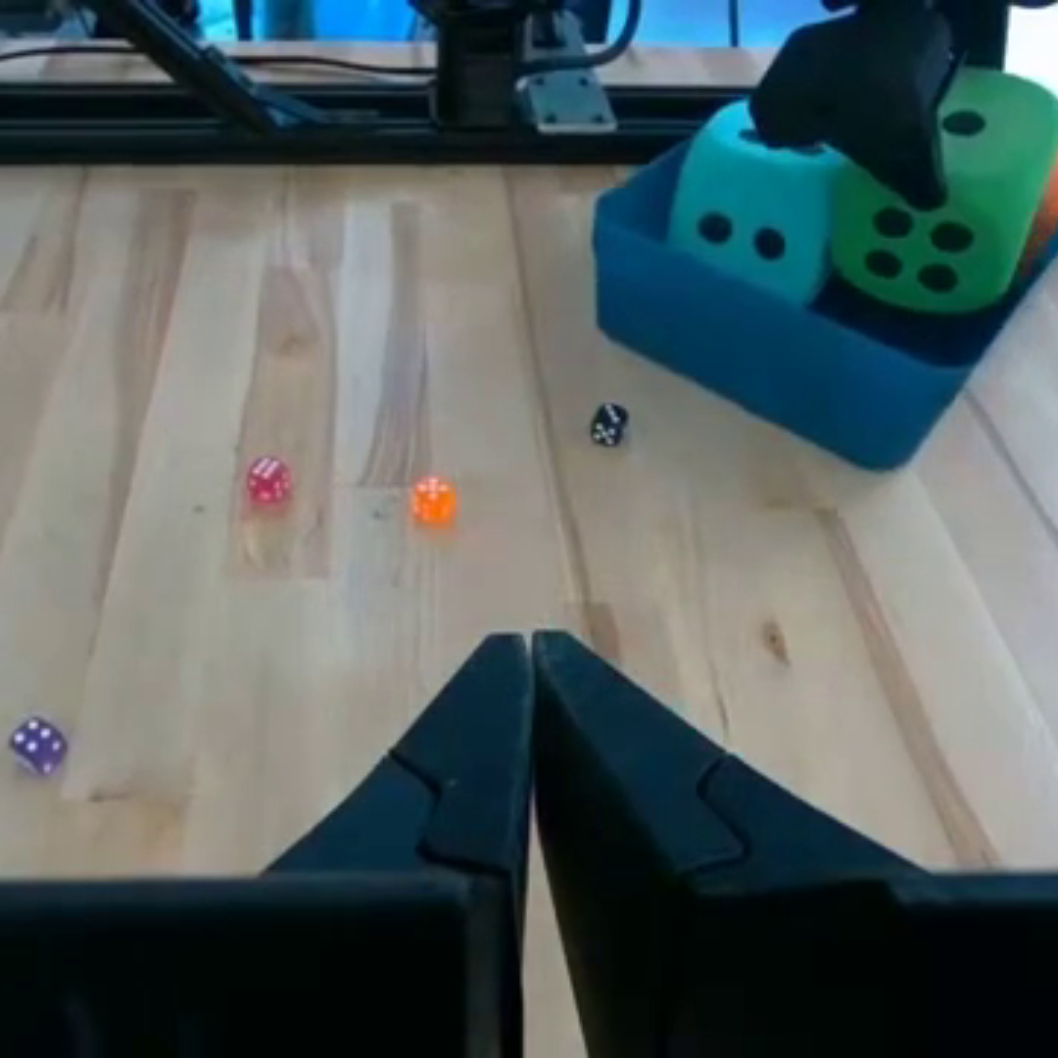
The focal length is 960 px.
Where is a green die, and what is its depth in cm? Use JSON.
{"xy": [933, 239], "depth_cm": 42.1}
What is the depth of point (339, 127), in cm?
59.4
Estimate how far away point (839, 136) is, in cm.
35.0
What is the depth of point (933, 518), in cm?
41.3
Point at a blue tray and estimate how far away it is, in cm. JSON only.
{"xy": [815, 371], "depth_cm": 42.1}
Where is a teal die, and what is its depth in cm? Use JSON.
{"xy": [747, 201], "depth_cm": 45.7}
